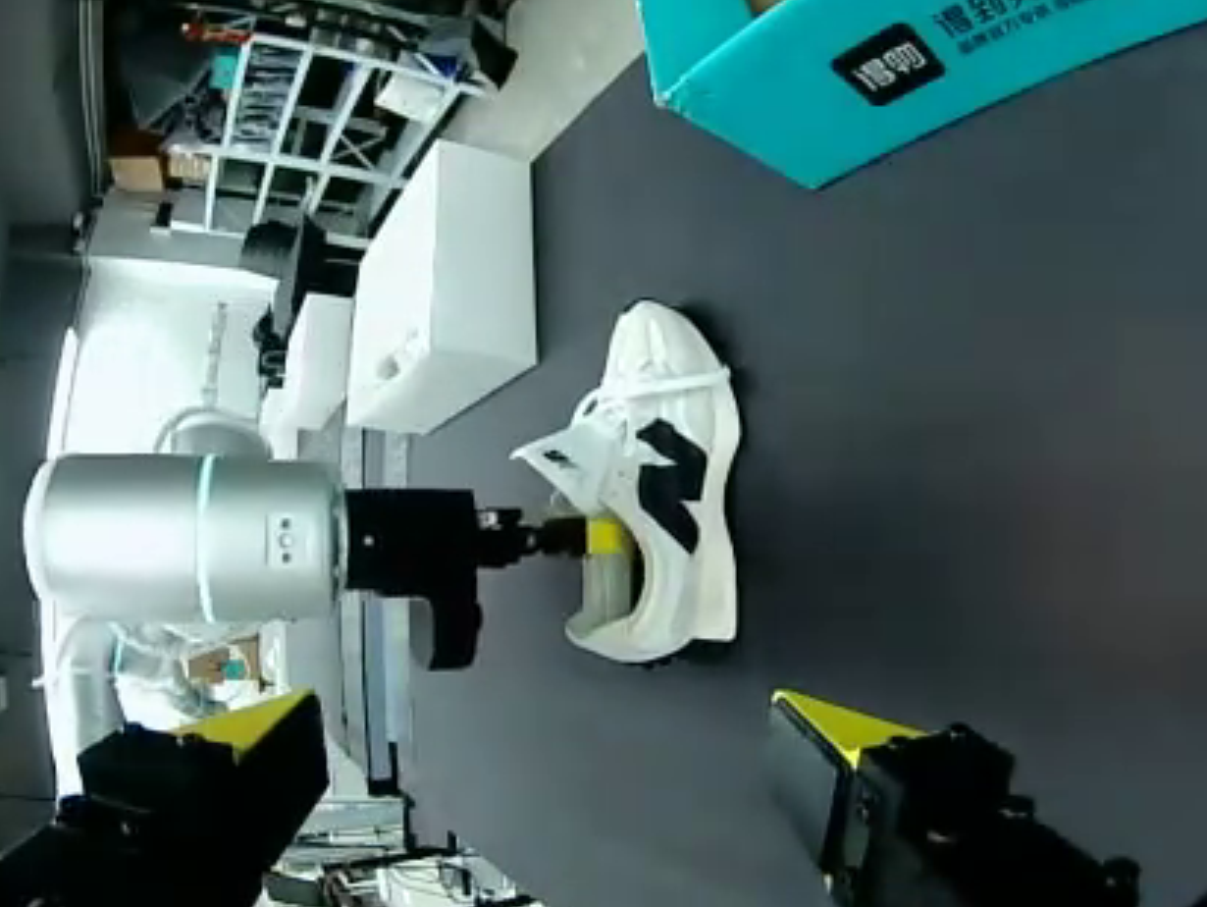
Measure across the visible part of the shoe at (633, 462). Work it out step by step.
Real size ~ 23.7 cm
Endpoints: (606, 360), (684, 647)
Apparent size = sqrt((684 - 606)**2 + (647 - 360)**2) = 297 px
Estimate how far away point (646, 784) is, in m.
0.514
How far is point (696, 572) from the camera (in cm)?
43.8
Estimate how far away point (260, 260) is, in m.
4.253
